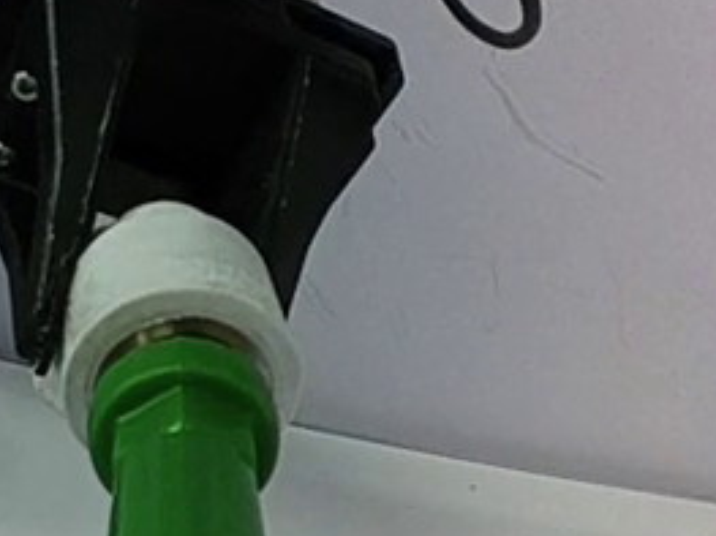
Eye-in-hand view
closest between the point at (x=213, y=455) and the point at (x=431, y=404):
The point at (x=213, y=455)
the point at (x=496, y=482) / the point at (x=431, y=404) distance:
83 mm
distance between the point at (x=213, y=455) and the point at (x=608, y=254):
602 mm
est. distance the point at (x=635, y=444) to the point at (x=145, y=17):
677 mm
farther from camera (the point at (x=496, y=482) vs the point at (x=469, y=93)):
The point at (x=496, y=482)
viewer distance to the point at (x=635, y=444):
773 mm
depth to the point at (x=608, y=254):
678 mm
